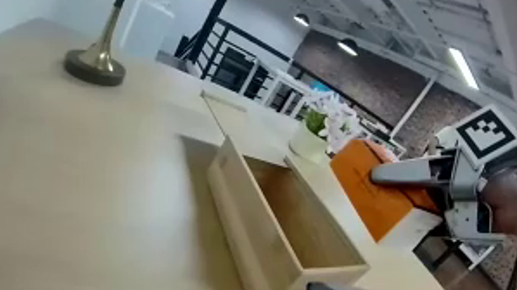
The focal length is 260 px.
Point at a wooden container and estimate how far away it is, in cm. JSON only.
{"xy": [286, 242], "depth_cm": 22.8}
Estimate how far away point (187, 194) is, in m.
0.34
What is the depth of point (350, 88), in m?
5.18
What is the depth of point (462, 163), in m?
0.25
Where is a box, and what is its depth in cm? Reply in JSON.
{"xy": [396, 218], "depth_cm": 28.9}
